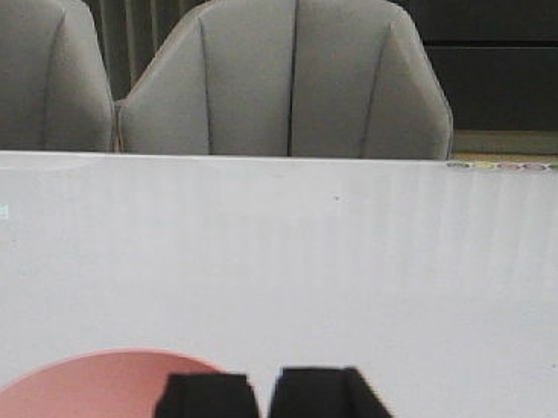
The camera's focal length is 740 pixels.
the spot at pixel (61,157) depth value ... 0.94 m
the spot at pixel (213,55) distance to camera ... 1.23 m
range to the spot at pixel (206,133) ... 1.22 m
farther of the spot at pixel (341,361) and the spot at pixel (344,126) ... The spot at pixel (344,126)
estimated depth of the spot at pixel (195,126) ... 1.21 m
